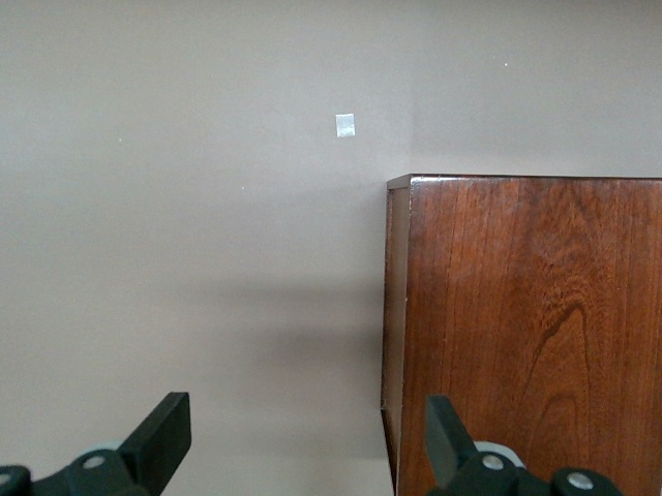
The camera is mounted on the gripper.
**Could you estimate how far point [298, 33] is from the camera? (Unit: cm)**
about 53.0 centimeters

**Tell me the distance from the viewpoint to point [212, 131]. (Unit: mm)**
about 551 millimeters

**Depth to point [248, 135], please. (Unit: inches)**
about 21.7 inches

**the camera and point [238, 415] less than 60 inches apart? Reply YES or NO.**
YES

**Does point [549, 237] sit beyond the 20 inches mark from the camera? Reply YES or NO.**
NO

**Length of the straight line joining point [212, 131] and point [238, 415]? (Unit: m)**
about 0.421 meters

